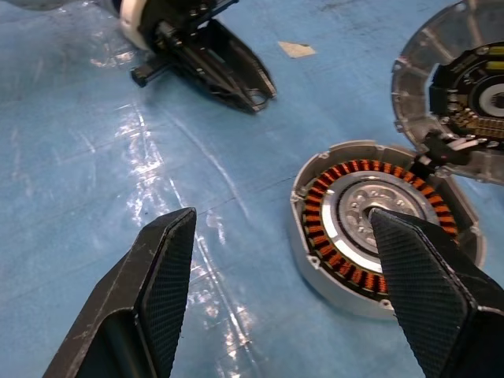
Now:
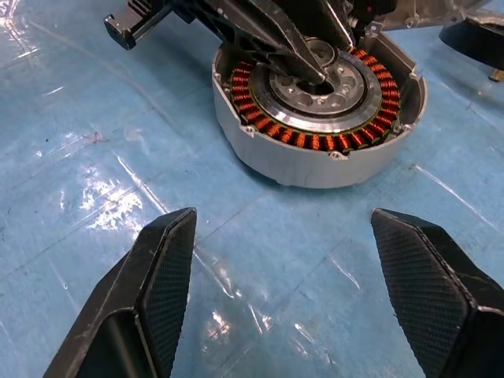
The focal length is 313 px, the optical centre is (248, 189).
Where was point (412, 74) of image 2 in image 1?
[473, 227]
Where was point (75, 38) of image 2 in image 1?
[180, 116]
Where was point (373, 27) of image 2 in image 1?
[444, 170]
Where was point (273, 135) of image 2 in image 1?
[334, 266]
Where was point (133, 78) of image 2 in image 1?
[221, 164]
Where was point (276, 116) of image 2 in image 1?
[339, 246]
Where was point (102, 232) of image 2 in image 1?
hidden
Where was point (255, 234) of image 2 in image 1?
[300, 342]
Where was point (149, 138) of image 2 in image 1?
[226, 228]
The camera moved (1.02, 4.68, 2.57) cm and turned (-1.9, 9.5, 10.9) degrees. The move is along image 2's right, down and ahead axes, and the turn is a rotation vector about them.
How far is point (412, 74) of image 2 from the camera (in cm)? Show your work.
Match in image 1: (473, 227)
Lens distortion: small
With the camera's turn undone = (473, 227) rotated by (1.9, -9.5, -10.9) degrees = (404, 179)
Disparity in y = 179 − 74 = 105 px
Pixels from centre = 179 − 189 = -10 px
Depth = (focal length × move down − pixels from centre × move ahead) ÷ disparity = (313 × 4.68 − (-10) × 2.57) ÷ 105 = (1464.84 − (-25.7)) ÷ 105 = 1490.54 ÷ 105 = 14.2 cm
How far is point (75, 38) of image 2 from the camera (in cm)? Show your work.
Match in image 1: (180, 116)
Lens distortion: small
With the camera's turn undone = (180, 116) rotated by (1.9, -9.5, -10.9) degrees = (108, 121)
Disparity in y = 121 − 38 = 83 px
Pixels from centre = 121 − 189 = -68 px
Depth = (focal length × move down − pixels from centre × move ahead) ÷ disparity = (313 × 4.68 − (-68) × 2.57) ÷ 83 = (1464.84 − (-174.76)) ÷ 83 = 1639.6 ÷ 83 = 19.8 cm
